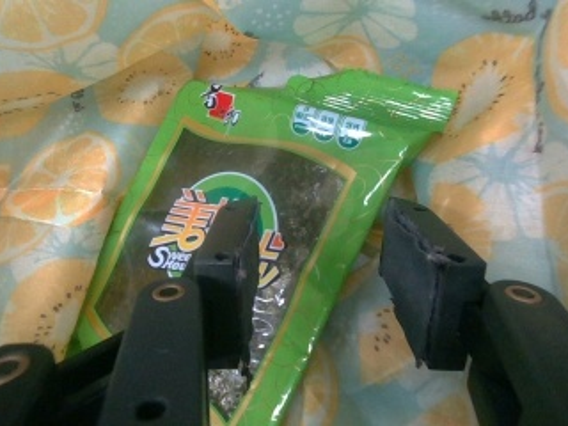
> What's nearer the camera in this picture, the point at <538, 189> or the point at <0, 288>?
point at <538, 189>
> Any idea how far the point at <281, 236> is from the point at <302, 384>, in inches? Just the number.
1.9
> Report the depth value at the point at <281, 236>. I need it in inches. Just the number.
5.3
